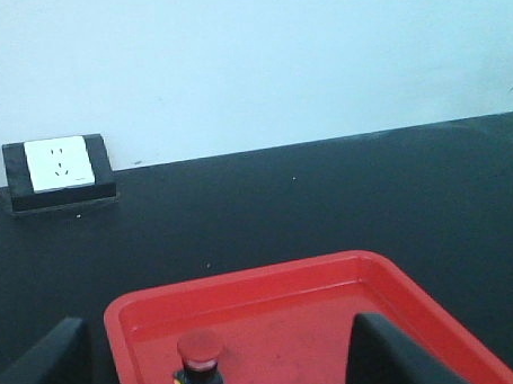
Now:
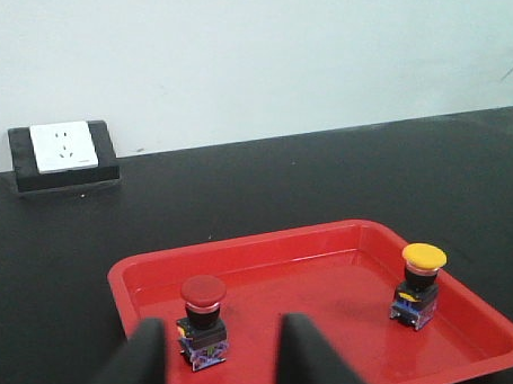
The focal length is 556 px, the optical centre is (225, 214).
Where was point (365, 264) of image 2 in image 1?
[367, 297]
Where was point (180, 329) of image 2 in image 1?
[177, 382]
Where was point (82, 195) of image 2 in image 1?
[79, 215]
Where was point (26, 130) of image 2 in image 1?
[20, 146]
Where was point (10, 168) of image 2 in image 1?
[5, 185]
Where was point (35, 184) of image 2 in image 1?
[30, 203]
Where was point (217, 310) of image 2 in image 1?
[214, 366]
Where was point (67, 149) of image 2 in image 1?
[62, 166]
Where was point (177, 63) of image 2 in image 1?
[176, 75]
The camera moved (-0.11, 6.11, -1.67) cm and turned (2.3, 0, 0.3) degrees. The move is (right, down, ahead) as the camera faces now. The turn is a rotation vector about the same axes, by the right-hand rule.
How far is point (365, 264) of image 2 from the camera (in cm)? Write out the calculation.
In image 1: (367, 297)
Lens distortion: small
Without the rotation = (367, 297) rotated by (-2.3, 0, -0.3) degrees = (368, 319)
Shift in y = 319 − 264 = 55 px
Pixels from centre = 319 − 214 = 105 px
Depth = (focal length × move down − pixels from centre × move ahead) / shift = (556 × 6.11 − 105 × (-1.67)) / 55 = (3397.16 − (-175.35)) / 55 = 3572.51 / 55 = 65.0 cm
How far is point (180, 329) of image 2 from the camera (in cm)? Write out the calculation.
In image 1: (177, 382)
Lens distortion: small
Without the rotation = (177, 382) rotated by (-2.3, 0, -0.3) degrees = (177, 407)
Shift in y = 407 − 329 = 78 px
Pixels from centre = 407 − 214 = 193 px
Depth = (focal length × move down − pixels from centre × move ahead) / shift = (556 × 6.11 − 193 × (-1.67)) / 78 = (3397.16 − (-322.31)) / 78 = 3719.47 / 78 = 47.7 cm
